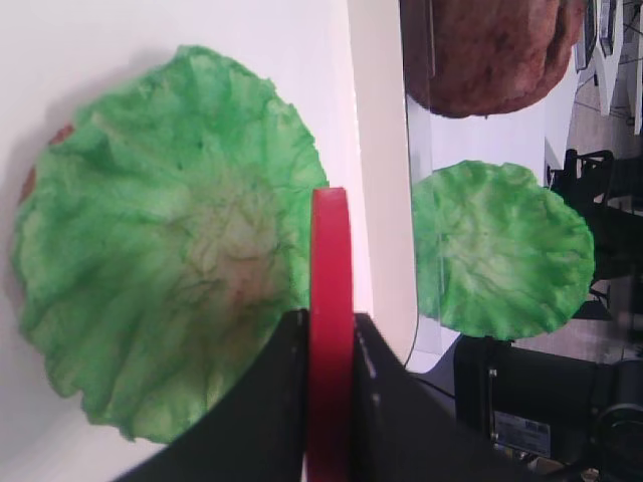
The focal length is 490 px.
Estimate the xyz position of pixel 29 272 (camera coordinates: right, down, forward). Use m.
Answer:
(-0.065, 0.012, 0.109)

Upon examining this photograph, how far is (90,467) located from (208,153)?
9.9cm

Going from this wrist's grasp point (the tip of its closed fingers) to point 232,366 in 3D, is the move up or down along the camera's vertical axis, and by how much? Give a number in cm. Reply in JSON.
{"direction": "down", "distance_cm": 2.0}

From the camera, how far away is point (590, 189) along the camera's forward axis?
8.076 ft

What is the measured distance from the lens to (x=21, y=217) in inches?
4.26

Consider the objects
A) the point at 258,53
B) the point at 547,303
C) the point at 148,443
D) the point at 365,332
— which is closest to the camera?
the point at 365,332

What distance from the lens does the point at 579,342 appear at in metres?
3.558

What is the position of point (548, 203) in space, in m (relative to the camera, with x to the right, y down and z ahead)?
(0.123, -0.009, 0.271)

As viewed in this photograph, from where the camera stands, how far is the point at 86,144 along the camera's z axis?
0.114 m

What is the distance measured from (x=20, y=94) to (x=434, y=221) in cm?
22.9

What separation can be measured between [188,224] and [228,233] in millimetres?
16

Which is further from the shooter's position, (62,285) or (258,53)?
(258,53)

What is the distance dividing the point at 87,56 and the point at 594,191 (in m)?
2.701

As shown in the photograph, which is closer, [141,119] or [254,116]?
[141,119]

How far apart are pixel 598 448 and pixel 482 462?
43.1 centimetres

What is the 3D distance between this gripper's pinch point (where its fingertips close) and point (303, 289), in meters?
0.069

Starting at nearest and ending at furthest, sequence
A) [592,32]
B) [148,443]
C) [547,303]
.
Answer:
[148,443]
[547,303]
[592,32]

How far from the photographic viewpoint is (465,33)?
0.787ft

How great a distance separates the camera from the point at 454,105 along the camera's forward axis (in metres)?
0.253

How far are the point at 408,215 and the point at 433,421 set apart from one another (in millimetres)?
191

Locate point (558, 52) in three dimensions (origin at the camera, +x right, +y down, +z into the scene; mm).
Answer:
(114, -81, 240)

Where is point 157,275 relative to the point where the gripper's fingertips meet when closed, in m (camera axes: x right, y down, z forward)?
(-0.047, -0.012, 0.016)

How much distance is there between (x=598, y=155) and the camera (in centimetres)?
244.9

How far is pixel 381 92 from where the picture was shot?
0.244 m

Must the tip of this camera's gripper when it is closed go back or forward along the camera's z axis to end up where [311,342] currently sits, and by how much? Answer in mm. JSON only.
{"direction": "back", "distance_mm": 29}

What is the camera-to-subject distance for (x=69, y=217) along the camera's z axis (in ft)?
0.377
